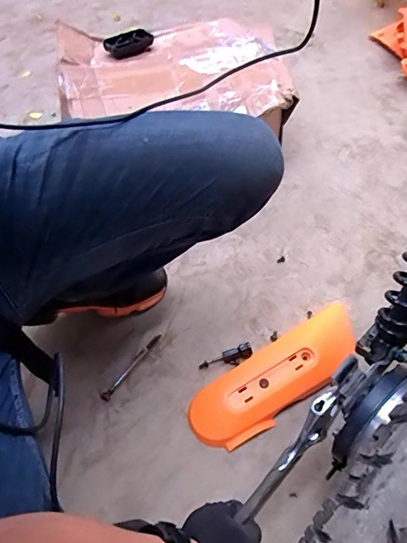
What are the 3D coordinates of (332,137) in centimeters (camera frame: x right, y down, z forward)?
(32.2, -33.4, 103.7)

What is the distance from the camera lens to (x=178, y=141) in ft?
1.44

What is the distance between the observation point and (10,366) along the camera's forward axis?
0.41 m

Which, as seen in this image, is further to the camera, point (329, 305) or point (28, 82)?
point (28, 82)

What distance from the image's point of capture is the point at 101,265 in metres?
0.50

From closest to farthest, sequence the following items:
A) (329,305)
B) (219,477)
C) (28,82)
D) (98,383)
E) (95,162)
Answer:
(95,162) → (219,477) → (98,383) → (329,305) → (28,82)

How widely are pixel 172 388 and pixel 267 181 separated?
38.3cm

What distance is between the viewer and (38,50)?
51.87 inches

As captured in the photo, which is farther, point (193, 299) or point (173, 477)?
point (193, 299)

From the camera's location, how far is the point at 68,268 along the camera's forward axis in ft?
1.55

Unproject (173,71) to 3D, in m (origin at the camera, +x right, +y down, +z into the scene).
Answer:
(-0.061, -0.410, 0.854)

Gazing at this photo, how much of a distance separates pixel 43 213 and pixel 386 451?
0.38m

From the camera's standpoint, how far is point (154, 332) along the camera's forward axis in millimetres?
741

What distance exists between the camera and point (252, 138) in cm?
44.9

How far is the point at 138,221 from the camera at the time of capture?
0.46 meters

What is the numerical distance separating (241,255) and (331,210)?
235 mm

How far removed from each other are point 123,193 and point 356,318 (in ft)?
1.62

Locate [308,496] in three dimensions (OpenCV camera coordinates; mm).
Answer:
(146, 313, 579)

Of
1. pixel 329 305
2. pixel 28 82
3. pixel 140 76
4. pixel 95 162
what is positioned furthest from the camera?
pixel 28 82

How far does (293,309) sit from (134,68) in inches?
22.96

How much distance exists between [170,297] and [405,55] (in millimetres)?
1016

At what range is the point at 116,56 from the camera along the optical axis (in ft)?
2.90

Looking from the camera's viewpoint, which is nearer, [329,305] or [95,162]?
[95,162]
